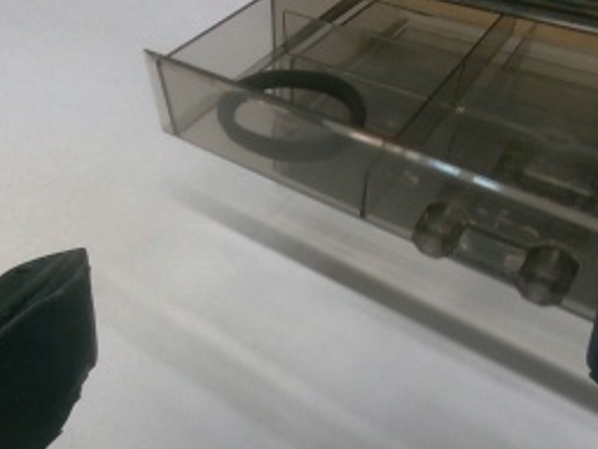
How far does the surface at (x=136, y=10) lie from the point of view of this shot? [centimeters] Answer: around 42.2 cm
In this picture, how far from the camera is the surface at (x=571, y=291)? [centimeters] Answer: around 11.6 cm
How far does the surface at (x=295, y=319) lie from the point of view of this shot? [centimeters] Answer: around 20.4 cm
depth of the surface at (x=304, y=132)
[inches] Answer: around 5.3 in
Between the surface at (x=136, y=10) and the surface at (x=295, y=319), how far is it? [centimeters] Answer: around 33.4 cm
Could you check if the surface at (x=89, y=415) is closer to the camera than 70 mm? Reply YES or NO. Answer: NO
